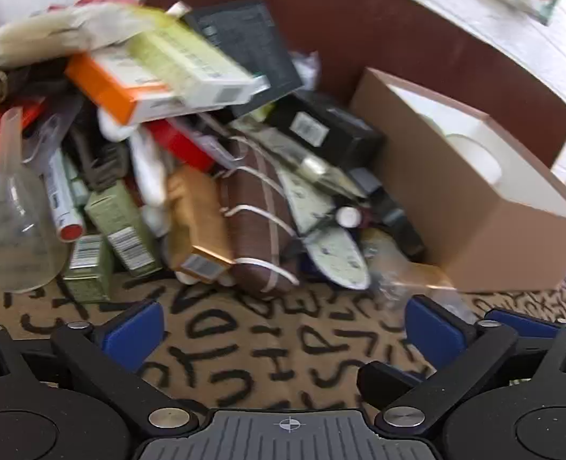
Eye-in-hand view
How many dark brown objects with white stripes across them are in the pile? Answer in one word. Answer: One
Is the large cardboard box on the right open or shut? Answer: Open at the top
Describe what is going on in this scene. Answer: A gripper with blue pads is facing a heap of mixed small items on a tan cloth with black markings. The heap includes small cartons, a clear plastic container and other household odds and ends, with a cardboard box to the right.
i need the depth for the surface at [287, 276]
(Unit: m) Answer: 0.269
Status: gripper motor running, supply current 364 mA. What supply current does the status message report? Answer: The reported supply current is 364 mA.
From where this photo was taken, how far away is the surface at [425, 181]? (Unit: m) Answer: 0.396
Along the viewing direction, how far away is the letter-print tablecloth at [270, 350]? (Unit: m) Answer: 0.249
